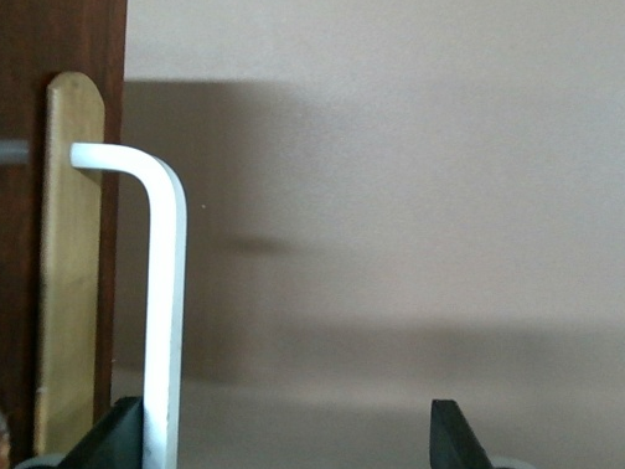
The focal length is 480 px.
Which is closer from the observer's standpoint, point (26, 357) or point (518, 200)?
point (26, 357)

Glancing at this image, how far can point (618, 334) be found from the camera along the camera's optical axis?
0.871 ft

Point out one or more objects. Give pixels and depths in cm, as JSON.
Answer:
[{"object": "handle bar", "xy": [166, 321], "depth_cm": 14.0}]

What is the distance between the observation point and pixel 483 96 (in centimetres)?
26.9

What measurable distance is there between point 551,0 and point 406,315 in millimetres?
196

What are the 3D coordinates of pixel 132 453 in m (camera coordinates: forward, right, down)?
(0.141, -0.052, 0.064)

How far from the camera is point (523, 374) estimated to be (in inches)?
10.69

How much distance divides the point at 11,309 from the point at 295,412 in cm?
18.7

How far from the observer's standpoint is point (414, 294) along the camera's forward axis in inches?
10.87

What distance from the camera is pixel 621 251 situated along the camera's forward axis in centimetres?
26.4

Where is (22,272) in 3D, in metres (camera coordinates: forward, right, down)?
(0.138, -0.083, 0.011)

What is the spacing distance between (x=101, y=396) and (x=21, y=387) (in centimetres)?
3.9

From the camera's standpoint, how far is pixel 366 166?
27.6 centimetres

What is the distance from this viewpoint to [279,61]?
0.28 metres

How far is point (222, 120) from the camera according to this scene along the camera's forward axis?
0.930 ft

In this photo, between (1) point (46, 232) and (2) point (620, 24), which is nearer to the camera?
(1) point (46, 232)
